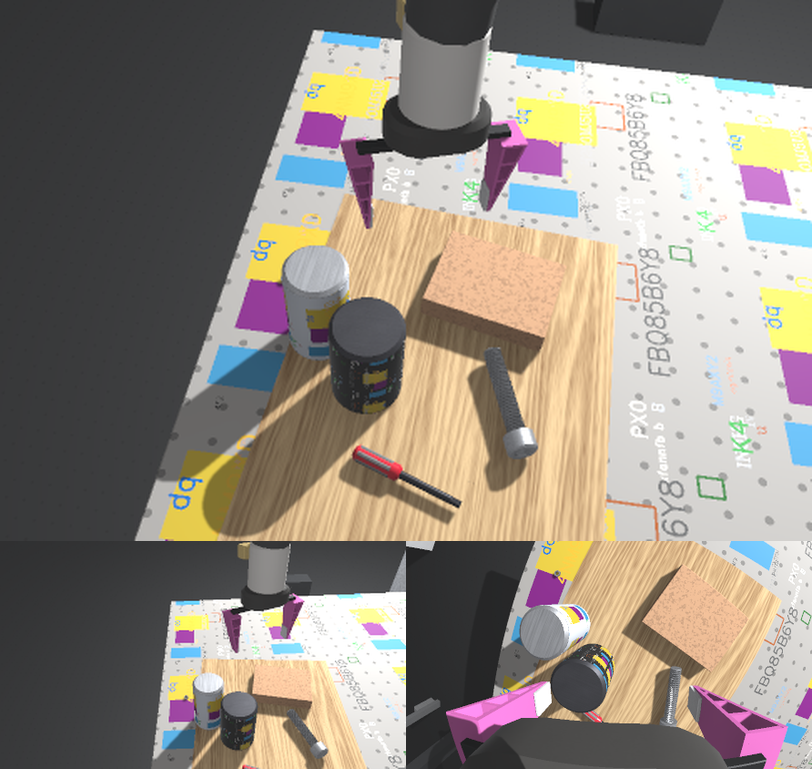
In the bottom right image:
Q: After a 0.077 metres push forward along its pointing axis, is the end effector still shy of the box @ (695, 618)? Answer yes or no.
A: Yes
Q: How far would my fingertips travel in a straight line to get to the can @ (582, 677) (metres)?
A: 0.118 metres
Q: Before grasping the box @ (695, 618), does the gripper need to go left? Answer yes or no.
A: No
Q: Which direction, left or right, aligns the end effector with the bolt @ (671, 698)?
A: Right
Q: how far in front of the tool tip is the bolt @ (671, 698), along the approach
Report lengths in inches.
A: 7.5 inches
